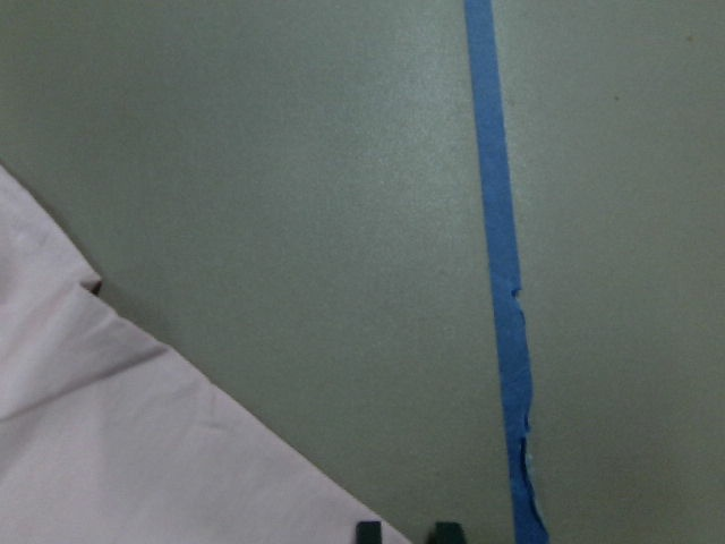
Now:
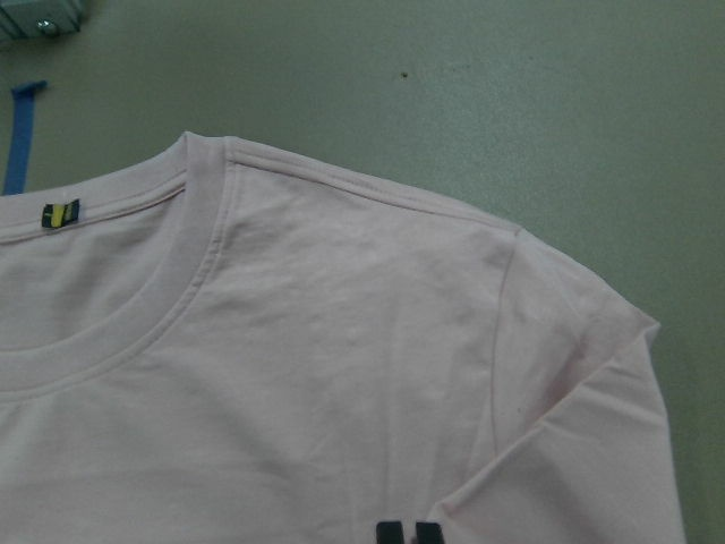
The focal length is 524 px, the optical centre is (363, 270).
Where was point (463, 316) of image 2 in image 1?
out of view
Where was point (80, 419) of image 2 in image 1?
out of view
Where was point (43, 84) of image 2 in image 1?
out of view
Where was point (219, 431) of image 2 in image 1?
out of view
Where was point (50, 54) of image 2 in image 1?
out of view
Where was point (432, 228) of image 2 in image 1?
out of view
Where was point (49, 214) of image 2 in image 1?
out of view
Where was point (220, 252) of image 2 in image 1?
out of view
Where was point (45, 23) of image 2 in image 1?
out of view
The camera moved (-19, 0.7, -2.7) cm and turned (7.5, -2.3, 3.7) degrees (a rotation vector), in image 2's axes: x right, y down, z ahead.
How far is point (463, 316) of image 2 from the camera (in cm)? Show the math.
Same point in image 1: out of view, so can't triangulate
Depth ≈ 20.7 cm
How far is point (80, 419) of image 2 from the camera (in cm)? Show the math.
Same point in image 1: out of view, so can't triangulate
Depth ≈ 20.1 cm
